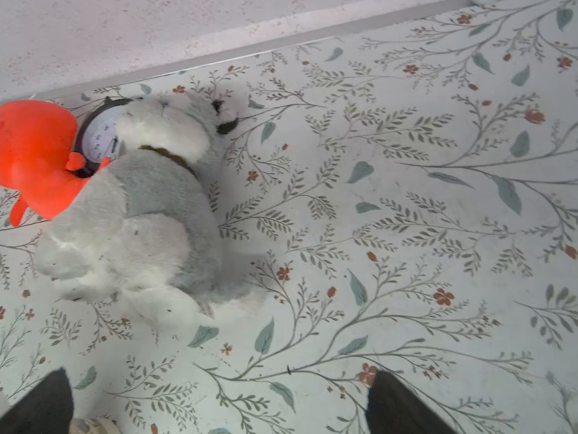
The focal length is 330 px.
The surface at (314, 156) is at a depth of 39.3 cm.
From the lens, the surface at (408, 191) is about 36.8 cm away.
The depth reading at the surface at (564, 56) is 41.5 cm.
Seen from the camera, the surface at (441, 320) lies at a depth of 32.1 cm.
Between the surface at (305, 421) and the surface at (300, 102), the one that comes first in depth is the surface at (305, 421).
